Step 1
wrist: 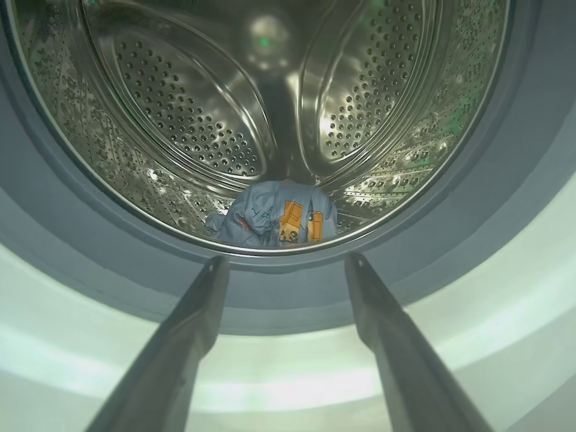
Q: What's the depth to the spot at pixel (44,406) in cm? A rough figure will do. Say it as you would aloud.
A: nineteen centimetres
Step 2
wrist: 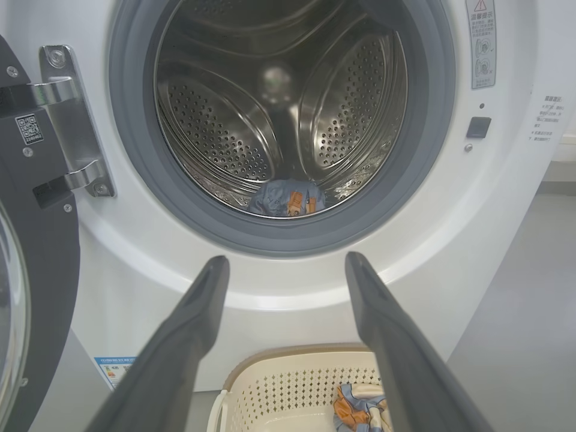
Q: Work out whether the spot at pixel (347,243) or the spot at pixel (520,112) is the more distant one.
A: the spot at pixel (347,243)
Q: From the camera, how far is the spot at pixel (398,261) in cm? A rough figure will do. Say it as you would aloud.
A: thirty-six centimetres
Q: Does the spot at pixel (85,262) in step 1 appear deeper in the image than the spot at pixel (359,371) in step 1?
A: nope
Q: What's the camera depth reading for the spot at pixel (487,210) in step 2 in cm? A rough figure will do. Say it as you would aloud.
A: thirty-two centimetres
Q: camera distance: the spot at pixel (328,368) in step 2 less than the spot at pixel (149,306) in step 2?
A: nope
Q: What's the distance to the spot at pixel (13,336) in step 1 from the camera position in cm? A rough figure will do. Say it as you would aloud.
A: sixteen centimetres
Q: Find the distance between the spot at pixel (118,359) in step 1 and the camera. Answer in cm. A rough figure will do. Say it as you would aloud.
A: nineteen centimetres
